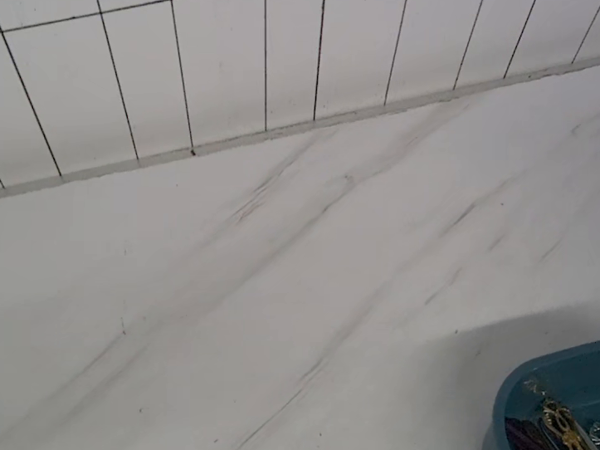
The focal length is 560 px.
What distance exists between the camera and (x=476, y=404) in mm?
405

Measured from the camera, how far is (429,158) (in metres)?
0.544

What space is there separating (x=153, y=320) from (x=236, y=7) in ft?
0.830

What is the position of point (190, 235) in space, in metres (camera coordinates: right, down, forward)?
(-0.096, 0.010, 0.474)

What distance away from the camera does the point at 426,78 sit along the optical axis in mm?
602

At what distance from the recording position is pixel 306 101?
0.569 meters

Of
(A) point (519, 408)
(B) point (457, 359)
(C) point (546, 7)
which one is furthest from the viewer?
(C) point (546, 7)

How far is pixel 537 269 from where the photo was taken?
47.8 cm

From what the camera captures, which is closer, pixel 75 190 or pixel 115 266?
pixel 115 266

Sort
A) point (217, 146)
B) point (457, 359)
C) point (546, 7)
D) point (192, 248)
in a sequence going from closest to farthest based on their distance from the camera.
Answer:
point (457, 359)
point (192, 248)
point (217, 146)
point (546, 7)

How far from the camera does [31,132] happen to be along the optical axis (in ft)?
1.597

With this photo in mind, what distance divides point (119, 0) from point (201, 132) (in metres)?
0.142

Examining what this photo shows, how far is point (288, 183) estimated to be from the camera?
20.32 inches

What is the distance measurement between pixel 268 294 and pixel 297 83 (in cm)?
20.7

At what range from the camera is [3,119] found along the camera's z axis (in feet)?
1.541

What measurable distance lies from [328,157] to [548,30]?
0.258 metres

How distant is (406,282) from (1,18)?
1.214 ft

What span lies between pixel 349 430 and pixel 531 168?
28.9 cm

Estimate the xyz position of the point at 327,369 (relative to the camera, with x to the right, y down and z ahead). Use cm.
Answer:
(1.8, 10.1, 41.1)

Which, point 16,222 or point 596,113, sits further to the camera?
point 596,113

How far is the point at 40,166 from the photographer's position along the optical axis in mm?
511

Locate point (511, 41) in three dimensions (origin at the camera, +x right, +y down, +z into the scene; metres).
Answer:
(0.201, -0.165, 0.612)

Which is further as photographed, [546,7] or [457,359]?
[546,7]
